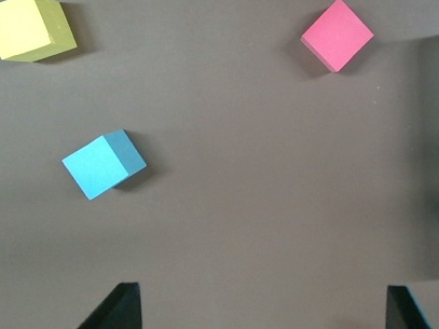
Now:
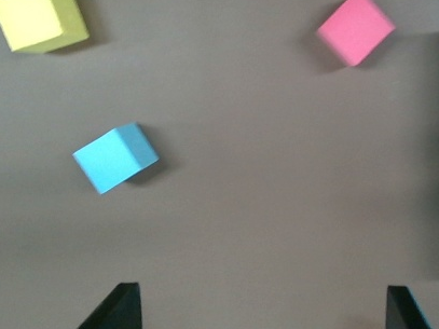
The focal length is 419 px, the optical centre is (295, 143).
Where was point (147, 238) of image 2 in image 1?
[136, 244]
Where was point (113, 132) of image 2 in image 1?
[101, 138]
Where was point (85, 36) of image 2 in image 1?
[74, 45]
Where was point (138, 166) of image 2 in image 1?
[126, 172]
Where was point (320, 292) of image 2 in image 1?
[308, 295]
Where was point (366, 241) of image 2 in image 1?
[351, 243]
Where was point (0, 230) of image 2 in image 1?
out of view
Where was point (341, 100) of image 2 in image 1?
[325, 106]
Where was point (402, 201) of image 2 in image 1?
[387, 203]
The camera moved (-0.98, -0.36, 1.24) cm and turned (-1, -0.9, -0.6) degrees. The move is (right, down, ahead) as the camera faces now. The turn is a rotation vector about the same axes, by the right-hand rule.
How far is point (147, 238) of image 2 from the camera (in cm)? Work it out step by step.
In image 1: (136, 244)
Lens distortion: small
With the camera's turn undone = (136, 244) rotated by (1, 0.9, 0.6) degrees = (143, 234)
Shift in x = 143 - 147 = -4 px, too small to triangulate
Estimated depth ≈ 56.8 cm
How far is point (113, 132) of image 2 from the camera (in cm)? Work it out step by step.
In image 1: (101, 138)
Lens distortion: small
With the camera's turn undone = (101, 138) rotated by (1, 0.9, 0.6) degrees = (109, 129)
Shift in x = 109 - 113 = -4 px, too small to triangulate
Estimated depth ≈ 48.0 cm
